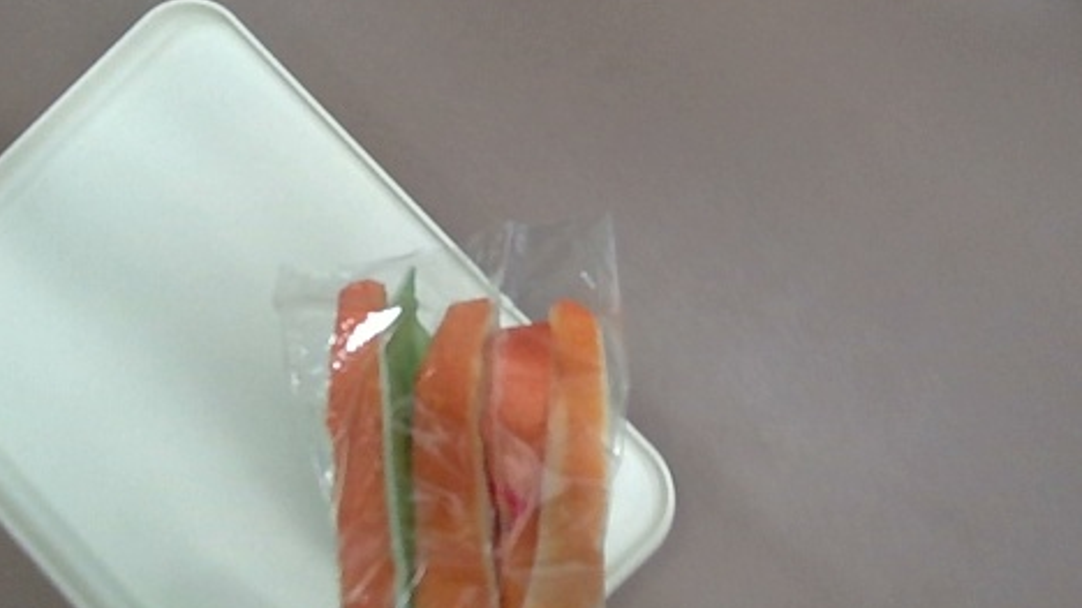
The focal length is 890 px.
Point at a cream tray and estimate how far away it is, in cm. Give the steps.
Pixel: (95, 354)
Endpoints: (23, 546), (395, 185)
Apparent span = sqrt((395 - 23)^2 + (546 - 185)^2) = 518 px
Physical span ≈ 27.1 cm
Depth = focal length * physical span / apparent span = 890 * 27.1 / 518 = 46.6 cm
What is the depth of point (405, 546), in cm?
11.9
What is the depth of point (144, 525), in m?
0.459
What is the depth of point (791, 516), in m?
0.449
